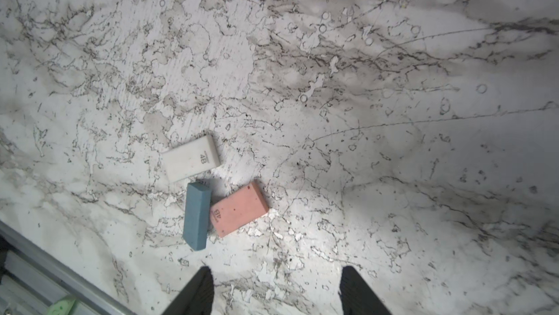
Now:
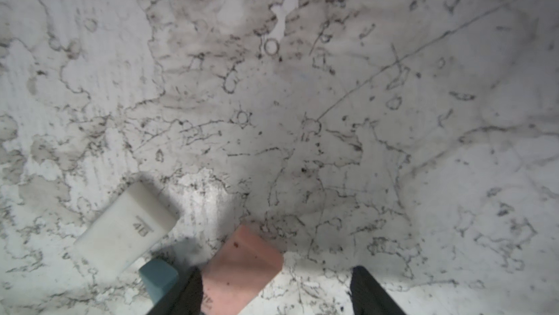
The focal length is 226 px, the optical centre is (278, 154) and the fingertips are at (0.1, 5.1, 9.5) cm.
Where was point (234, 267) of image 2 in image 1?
[241, 200]
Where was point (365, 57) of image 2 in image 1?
[344, 120]
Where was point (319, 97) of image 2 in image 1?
[317, 130]
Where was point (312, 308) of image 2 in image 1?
[273, 253]
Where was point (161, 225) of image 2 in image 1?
[214, 161]
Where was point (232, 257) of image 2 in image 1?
[243, 194]
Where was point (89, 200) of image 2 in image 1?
[178, 135]
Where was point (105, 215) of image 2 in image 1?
[184, 146]
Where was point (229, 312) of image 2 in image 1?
[226, 229]
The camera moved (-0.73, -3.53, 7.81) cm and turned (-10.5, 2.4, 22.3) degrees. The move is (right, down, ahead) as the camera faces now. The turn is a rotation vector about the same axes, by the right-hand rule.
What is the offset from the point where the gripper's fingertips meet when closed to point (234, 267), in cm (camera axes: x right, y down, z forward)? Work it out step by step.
Same point in image 1: (241, 200)
Lens distortion: small
Without the rotation = (241, 200) rotated by (10.5, -2.4, -22.3) degrees = (245, 171)
Disparity in y = 171 - 267 = -96 px
Pixels from centre = 171 - 154 = 17 px
Depth = (focal length * move down - pixels from centre * move ahead) / disparity = (226 * (-3.53) - 17 * 7.81) / (-96) = (-797.78 - 132.77) / (-96) = -930.55 / (-96) = 9.7 cm
Right of the camera ≈ -1.9 cm
Down from the camera ≈ 4.5 cm
From the fingertips = (right, down, depth) - fingertips = (-1.9, 4.5, 9.7) - (0.1, 5.1, 9.5) = (-2.0, -0.6, 0.2) cm
If I closed now, would that point be between the fingertips? yes
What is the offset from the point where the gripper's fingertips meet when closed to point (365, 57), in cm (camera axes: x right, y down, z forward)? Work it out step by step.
Same point in image 1: (344, 120)
Lens distortion: small
Without the rotation = (344, 120) rotated by (10.5, -2.4, -22.3) degrees = (311, 55)
Disparity in x = 311 - 365 = -54 px
Pixels from centre = 311 - 278 = 33 px
Depth = (focal length * move right - pixels from centre * move ahead) / disparity = (226 * (-0.73) - 33 * 7.81) / (-54) = (-164.98 - 257.73) / (-54) = -422.71 / (-54) = 7.8 cm
Right of the camera ≈ 3.0 cm
Down from the camera ≈ -3.1 cm
From the fingertips = (right, down, depth) - fingertips = (3.0, -3.1, 7.8) - (0.1, 5.1, 9.5) = (2.9, -8.2, -1.7) cm
If I closed now, would that point be between the fingertips? no
